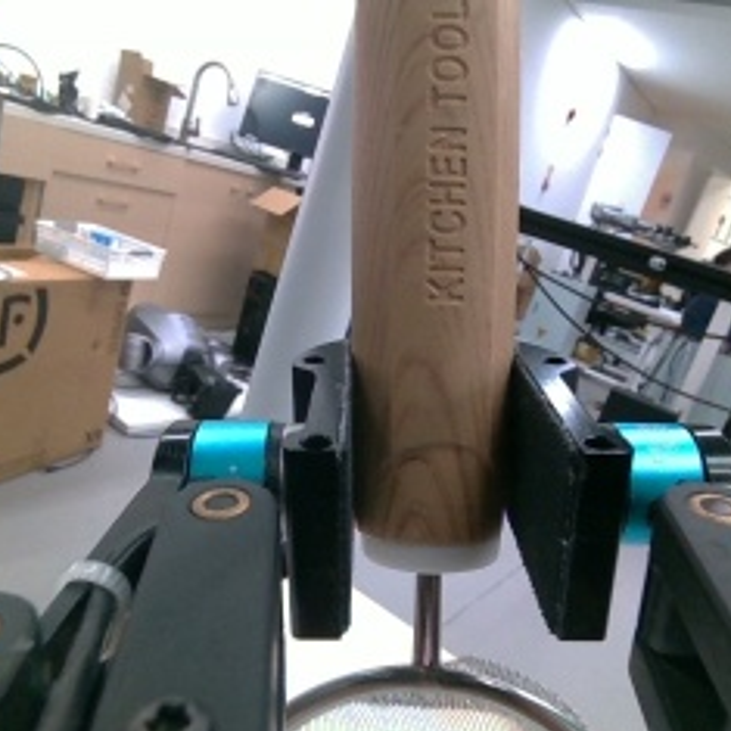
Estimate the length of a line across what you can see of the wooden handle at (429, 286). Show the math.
Actual size ≈ 2.3 cm
Edge pixels: (353, 286), (511, 286)
Size in the image = 511 - 353 = 158 px
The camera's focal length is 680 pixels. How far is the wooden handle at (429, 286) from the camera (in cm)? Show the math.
Depth = focal length * actual size / size in the image = 680 * 2.3 / 158 = 9.9 cm
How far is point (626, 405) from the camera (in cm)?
273.8
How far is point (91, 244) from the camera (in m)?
1.729
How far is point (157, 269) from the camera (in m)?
1.783
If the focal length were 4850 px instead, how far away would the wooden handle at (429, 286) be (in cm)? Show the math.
Depth = focal length * actual size / size in the image = 4850 * 2.3 / 158 = 70.6 cm
